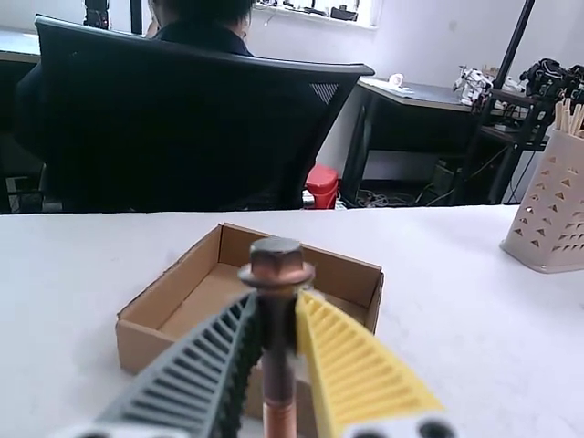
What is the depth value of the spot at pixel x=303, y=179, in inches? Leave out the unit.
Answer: 31.1
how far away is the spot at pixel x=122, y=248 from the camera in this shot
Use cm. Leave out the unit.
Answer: 40.0
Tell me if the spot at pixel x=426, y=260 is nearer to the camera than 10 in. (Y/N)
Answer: N
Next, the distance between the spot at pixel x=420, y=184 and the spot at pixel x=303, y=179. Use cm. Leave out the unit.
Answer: 185.3
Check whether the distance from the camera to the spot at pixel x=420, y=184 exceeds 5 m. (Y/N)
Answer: N
